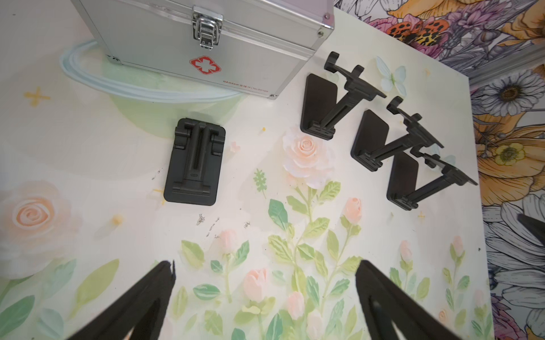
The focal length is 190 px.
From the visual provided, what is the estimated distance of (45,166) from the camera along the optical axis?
0.23m

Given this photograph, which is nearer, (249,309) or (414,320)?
(414,320)

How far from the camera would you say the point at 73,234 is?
0.755 feet

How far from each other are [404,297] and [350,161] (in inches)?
13.84

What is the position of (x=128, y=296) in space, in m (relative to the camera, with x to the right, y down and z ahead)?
(-0.056, 0.051, 0.078)

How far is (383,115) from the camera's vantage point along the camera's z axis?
44.8cm

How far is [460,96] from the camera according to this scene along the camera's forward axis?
1.902 feet

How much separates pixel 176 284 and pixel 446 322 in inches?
22.70

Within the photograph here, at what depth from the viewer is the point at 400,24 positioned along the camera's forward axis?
48.7 centimetres

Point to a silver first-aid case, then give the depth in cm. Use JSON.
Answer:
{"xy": [206, 44], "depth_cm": 21.9}

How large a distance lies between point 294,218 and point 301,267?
77 mm

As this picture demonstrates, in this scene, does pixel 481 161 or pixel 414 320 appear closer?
pixel 414 320

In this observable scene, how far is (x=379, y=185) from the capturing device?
41.4cm

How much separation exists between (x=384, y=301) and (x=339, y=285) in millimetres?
318

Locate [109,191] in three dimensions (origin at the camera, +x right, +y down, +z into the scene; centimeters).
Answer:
(-20.4, 3.4, 24.8)

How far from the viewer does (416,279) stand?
0.41 metres

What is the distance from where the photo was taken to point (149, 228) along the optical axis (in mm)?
258
